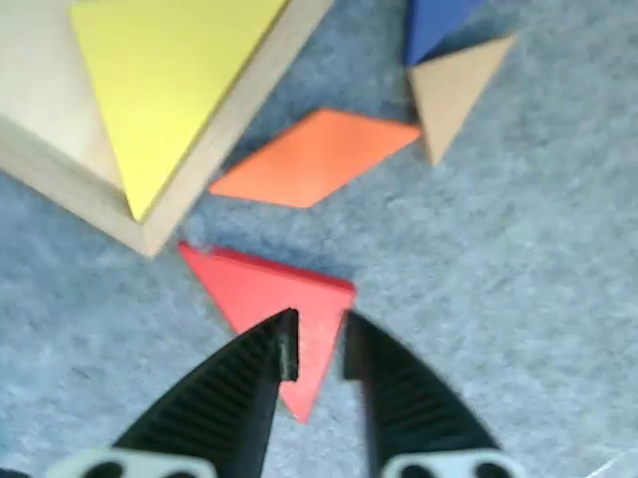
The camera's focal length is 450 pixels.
Camera distance of the spot at column 176, row 403? Answer: Around 8.7 centimeters
Give me the depth of the spot at column 409, row 50. Answer: Around 14.2 centimeters
I'd like to know which is nearer the camera: the spot at column 608, row 342 or the spot at column 111, row 168. Answer: The spot at column 111, row 168
